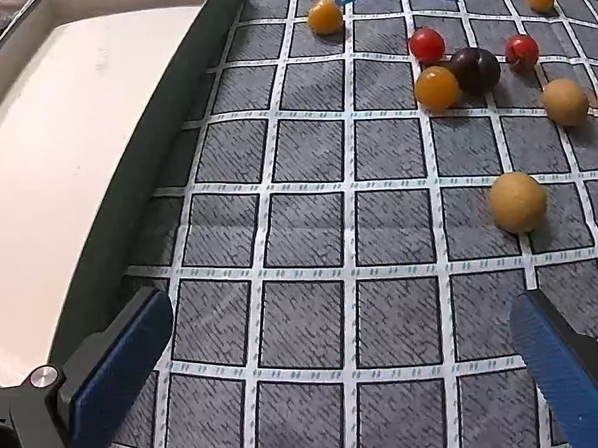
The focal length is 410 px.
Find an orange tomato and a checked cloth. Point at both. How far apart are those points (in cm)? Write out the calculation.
Orange tomato: at (436, 88), depth ≈ 19.9 cm
Checked cloth: at (336, 251), depth ≈ 17.2 cm
Gap across the image ≈ 9.2 cm
Depth gap = 19.9 - 17.2 = 2.7 cm
Total distance = sqrt(gap across the image^2 + depth gap^2) = sqrt(9.2^2 + 2.7^2) = 9.6 cm
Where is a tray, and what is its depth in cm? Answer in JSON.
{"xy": [26, 146], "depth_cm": 21.4}
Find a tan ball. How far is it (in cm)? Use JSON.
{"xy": [517, 202], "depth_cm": 15.9}
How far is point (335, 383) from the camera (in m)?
0.143
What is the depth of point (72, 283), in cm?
13.0
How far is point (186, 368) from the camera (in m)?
0.148
